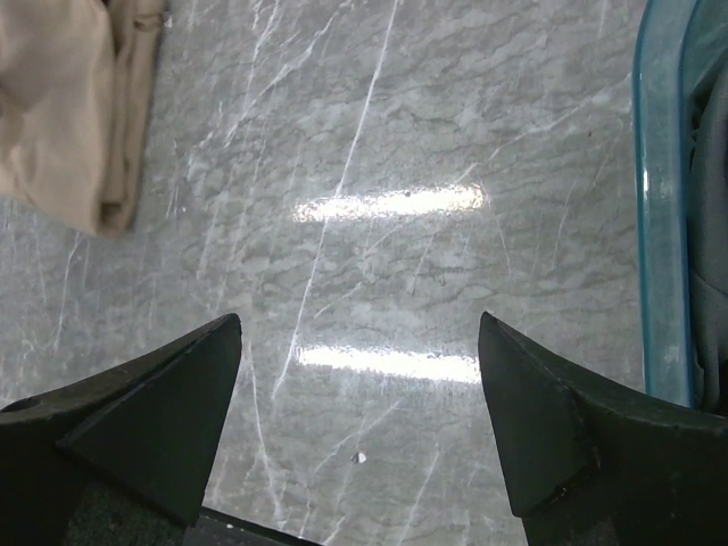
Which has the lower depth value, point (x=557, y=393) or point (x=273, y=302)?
Point (x=557, y=393).
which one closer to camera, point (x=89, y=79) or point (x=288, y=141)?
Point (x=288, y=141).
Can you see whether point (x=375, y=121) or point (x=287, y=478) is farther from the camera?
Point (x=287, y=478).
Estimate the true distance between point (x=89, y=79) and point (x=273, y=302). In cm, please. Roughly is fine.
Around 27 centimeters.
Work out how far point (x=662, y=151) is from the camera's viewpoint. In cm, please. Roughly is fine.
Around 15 centimeters.
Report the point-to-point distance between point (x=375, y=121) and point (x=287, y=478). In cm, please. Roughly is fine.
Around 27 centimeters.
